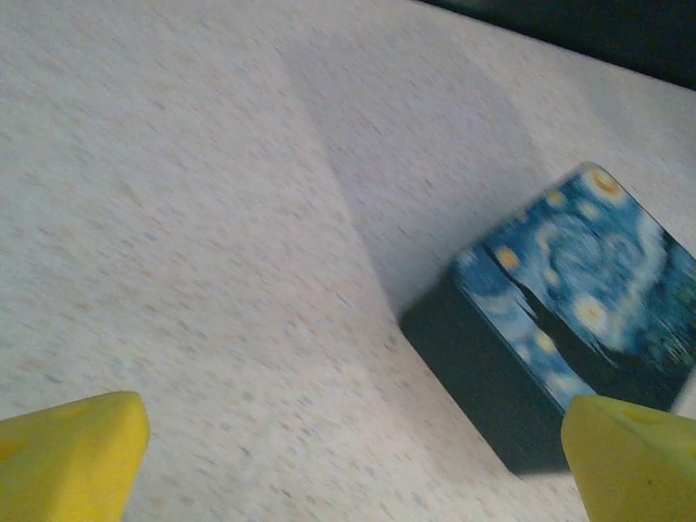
To bring the tool in line with the swirl-printed blue rectangular box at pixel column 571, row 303, nudge it right.
Along where the gripper points, the separation between its tips and the swirl-printed blue rectangular box is 0.13 m.
